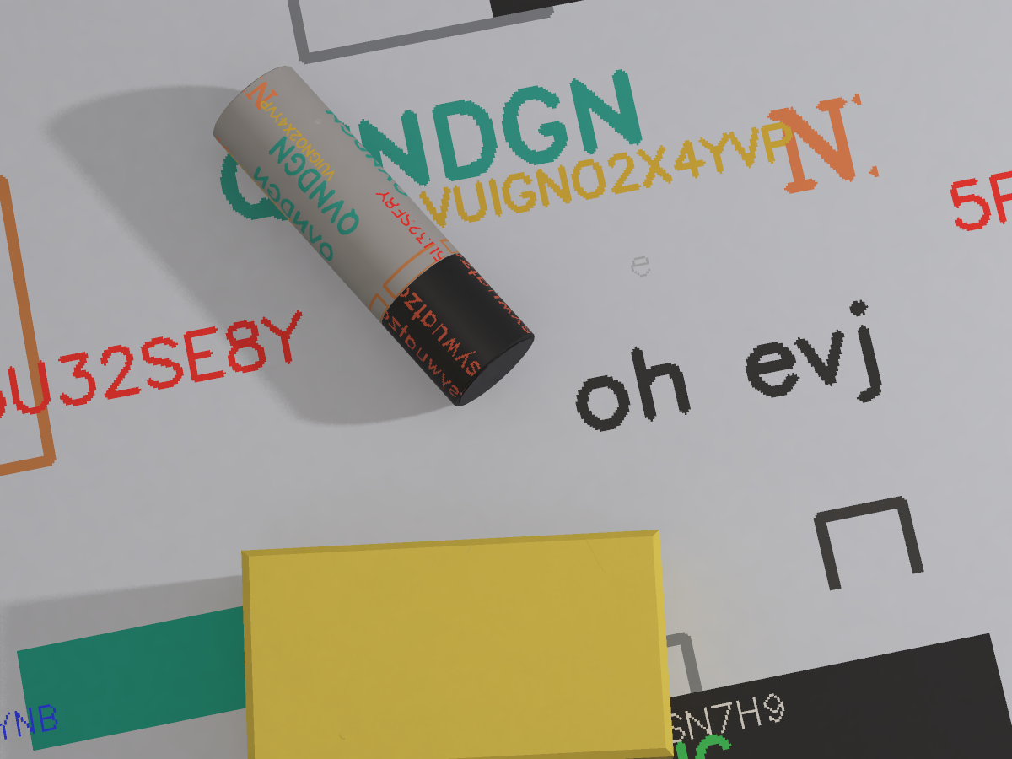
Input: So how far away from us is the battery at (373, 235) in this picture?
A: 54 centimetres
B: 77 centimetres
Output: A
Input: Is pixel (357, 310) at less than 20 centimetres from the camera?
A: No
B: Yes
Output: A
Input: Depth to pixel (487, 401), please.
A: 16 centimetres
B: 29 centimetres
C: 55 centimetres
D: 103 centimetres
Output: C
